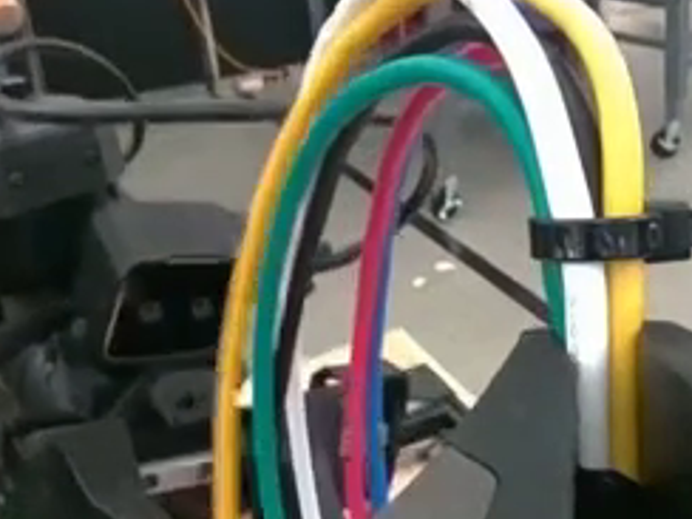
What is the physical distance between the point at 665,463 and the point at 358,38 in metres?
0.081

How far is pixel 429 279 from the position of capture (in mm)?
2922

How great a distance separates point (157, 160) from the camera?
13.724ft

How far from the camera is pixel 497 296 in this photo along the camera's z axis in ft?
9.083

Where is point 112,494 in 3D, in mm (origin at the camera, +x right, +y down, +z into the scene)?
(-66, 68, 284)

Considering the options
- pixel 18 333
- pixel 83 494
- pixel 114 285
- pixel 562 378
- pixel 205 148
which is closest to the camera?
pixel 562 378

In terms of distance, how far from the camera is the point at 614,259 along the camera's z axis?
92 millimetres

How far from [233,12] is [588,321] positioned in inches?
196.66

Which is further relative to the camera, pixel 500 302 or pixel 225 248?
pixel 500 302

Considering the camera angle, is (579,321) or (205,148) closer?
(579,321)

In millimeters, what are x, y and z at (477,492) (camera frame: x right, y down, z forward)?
(10, 17, 67)

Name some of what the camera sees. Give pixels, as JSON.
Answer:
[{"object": "cables", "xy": [392, 188]}, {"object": "black zip tie", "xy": [594, 236]}]

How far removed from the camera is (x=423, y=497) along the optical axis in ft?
0.217

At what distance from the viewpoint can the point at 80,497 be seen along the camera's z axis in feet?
0.935

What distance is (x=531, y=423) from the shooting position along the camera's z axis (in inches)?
3.03

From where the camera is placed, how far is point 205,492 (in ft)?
1.080

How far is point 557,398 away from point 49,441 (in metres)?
0.235
